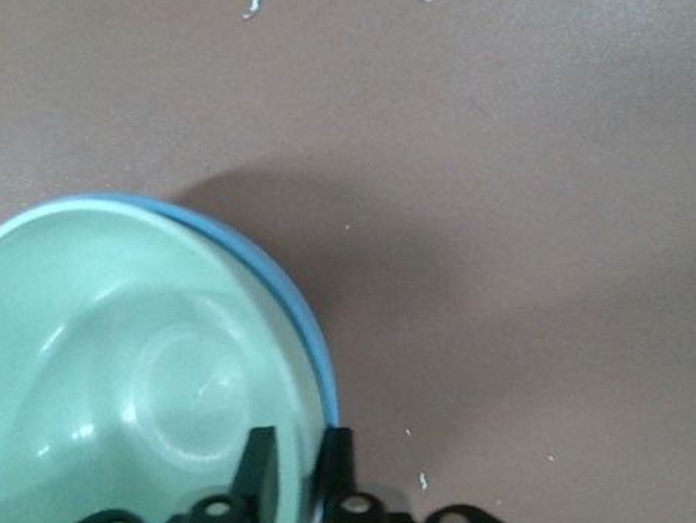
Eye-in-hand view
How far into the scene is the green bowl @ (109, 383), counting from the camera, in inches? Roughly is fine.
It's roughly 8 inches from the lens.

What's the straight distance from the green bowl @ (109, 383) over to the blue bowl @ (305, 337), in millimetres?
Just about 84 millimetres.

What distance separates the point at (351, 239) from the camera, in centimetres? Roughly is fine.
Roughly 21 centimetres.

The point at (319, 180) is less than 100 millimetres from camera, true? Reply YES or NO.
NO

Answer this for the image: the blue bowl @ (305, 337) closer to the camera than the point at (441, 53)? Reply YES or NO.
YES

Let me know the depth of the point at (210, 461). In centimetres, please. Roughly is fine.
Looks like 20 centimetres.

